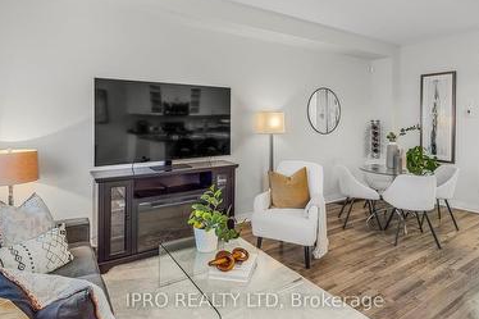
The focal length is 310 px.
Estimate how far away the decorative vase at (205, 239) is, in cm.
214.5
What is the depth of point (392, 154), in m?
3.963
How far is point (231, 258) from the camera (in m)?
1.986
